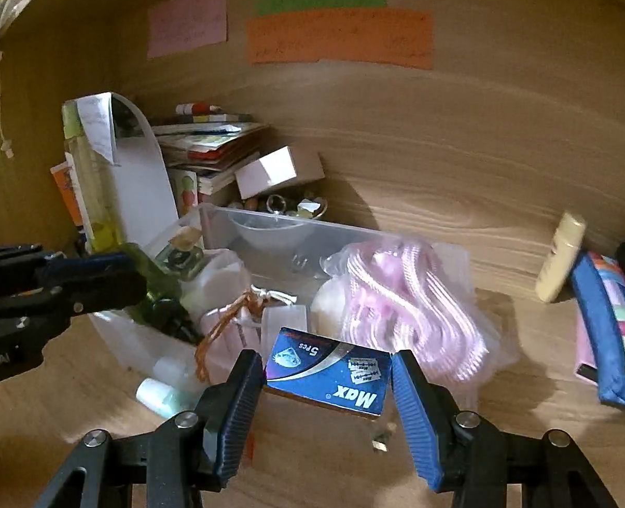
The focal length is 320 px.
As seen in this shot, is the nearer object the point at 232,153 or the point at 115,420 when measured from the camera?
the point at 115,420

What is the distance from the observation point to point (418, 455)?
71mm

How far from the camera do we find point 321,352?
121 mm

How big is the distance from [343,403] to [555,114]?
1.079 ft

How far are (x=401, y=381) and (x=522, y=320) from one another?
0.248 metres

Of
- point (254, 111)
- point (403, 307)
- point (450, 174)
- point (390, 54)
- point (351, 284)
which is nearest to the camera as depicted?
point (403, 307)

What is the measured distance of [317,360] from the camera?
4.66 inches

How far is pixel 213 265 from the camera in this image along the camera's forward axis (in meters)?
0.239

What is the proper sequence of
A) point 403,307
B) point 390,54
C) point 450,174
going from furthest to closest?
point 450,174 > point 390,54 > point 403,307

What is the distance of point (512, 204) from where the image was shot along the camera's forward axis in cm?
30.0

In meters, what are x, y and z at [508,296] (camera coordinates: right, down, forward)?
(0.212, 0.043, 0.299)

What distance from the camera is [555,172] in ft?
0.851

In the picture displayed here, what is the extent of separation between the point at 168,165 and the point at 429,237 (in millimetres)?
302

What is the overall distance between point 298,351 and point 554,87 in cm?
33.3

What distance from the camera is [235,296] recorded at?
23.3 centimetres

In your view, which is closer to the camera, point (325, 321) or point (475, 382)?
point (475, 382)

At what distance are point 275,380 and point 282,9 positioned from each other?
367 mm

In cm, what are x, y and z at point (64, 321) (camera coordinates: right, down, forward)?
(-10.7, 2.6, 10.4)

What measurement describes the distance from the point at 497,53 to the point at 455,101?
7.2 cm

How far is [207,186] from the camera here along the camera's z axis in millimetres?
316

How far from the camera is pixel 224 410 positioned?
76 mm

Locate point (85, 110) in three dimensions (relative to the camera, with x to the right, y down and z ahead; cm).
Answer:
(-25.0, -16.3, 26.1)

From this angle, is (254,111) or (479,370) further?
(254,111)
